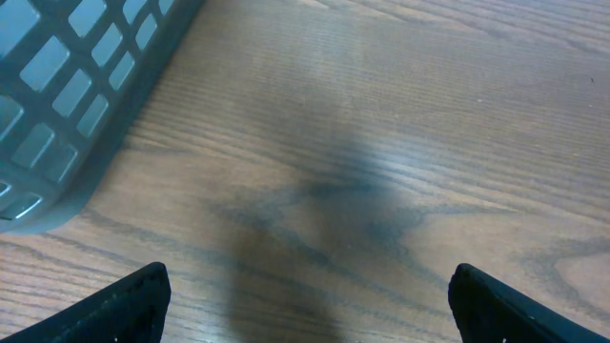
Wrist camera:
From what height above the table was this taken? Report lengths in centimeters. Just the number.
22.0
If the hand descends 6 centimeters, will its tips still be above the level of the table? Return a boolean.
true
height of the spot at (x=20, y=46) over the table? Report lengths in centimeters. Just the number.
11.6
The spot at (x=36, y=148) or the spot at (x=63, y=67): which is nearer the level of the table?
spot at (x=36, y=148)
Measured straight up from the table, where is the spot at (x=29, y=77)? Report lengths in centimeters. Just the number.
10.2
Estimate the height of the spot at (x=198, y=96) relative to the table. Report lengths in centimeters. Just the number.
0.0
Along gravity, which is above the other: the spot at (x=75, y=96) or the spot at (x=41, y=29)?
spot at (x=41, y=29)
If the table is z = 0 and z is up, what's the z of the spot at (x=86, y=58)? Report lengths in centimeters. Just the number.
8.4
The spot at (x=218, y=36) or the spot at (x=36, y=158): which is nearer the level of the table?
spot at (x=218, y=36)
